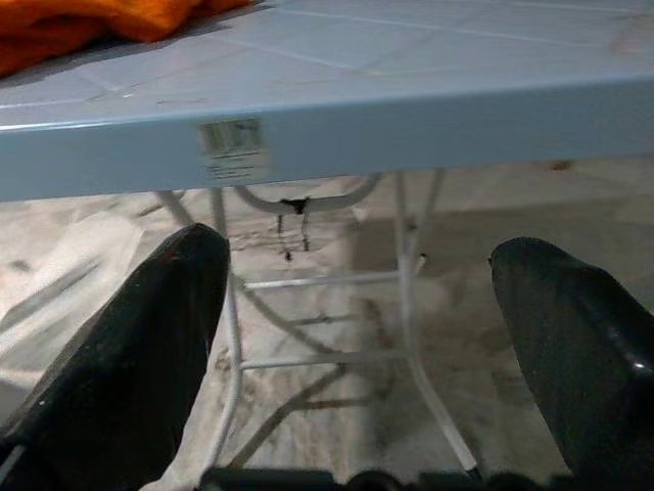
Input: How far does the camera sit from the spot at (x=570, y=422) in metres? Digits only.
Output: 0.073
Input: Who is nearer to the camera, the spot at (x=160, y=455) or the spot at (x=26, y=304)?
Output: spot at (x=160, y=455)
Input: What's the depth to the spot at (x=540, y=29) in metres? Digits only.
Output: 0.294
